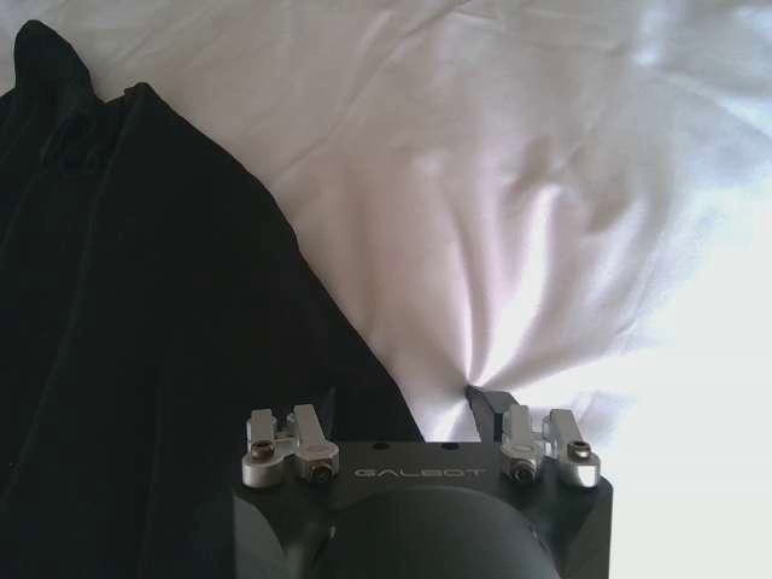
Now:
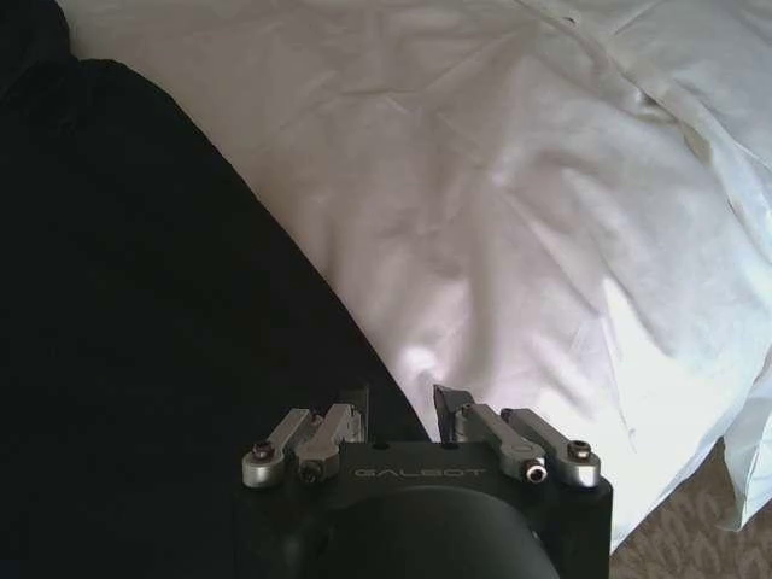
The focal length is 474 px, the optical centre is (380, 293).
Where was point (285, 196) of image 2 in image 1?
[383, 178]
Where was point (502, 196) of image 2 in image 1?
[658, 78]
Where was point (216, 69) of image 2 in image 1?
[255, 64]
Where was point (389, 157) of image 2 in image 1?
[488, 86]
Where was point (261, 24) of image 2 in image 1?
out of view
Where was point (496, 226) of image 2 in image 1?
[665, 121]
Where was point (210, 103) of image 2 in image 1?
[263, 104]
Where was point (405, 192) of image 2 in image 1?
[526, 121]
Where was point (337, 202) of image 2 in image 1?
[446, 164]
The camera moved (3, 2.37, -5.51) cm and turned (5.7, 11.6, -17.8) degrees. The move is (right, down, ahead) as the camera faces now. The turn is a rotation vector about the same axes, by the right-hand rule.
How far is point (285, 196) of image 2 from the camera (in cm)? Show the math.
Same point in image 1: (383, 178)
Lens distortion: small
Corrected for the turn = (383, 178) rotated by (-5.7, -11.6, 17.8) degrees = (316, 217)
Parallax in x = 316 - 285 = 31 px
Pixels from centre = 316 - 380 = -64 px
Depth = (focal length * move right - pixels from centre * move ahead) / parallax = (474 * 3 - (-64) * (-5.51)) / 31 = (1422 - 352.64) / 31 = 1069.36 / 31 = 34.5 cm
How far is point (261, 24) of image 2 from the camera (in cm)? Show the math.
Same point in image 1: out of view, so can't triangulate
Depth by eye ≈ 46.7 cm
